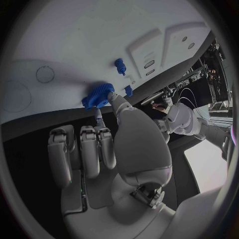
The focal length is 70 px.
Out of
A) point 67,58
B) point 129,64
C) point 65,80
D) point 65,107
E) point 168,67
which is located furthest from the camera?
point 168,67

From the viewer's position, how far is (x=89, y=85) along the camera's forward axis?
0.104 meters

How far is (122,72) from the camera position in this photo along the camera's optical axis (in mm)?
87

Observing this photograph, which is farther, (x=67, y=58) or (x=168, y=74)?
(x=168, y=74)

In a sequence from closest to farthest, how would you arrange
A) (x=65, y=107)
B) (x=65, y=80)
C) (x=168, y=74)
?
(x=65, y=80) < (x=65, y=107) < (x=168, y=74)

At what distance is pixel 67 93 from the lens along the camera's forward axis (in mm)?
89

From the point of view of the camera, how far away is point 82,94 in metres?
0.117

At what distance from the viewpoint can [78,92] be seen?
0.342ft

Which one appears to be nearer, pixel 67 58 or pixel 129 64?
pixel 67 58

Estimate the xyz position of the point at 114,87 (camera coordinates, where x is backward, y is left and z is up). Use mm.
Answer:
(-153, 8, 63)

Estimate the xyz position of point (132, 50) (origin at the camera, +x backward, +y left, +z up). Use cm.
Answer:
(-6.7, -1.9, 7.2)

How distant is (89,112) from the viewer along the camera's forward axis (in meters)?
0.243

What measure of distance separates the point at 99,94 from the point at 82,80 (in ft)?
0.138

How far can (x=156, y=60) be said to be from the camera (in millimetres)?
100

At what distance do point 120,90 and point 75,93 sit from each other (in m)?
0.128

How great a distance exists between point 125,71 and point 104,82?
43 mm

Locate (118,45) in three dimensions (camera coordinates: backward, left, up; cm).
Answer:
(-6.0, -0.1, 7.0)

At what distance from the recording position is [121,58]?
0.270 ft

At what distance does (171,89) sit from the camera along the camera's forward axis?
90.6 centimetres

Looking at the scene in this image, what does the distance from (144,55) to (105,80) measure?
3.01 inches

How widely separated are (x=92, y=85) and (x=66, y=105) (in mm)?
67

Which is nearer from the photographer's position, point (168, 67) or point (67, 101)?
point (67, 101)

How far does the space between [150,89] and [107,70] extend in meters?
0.317
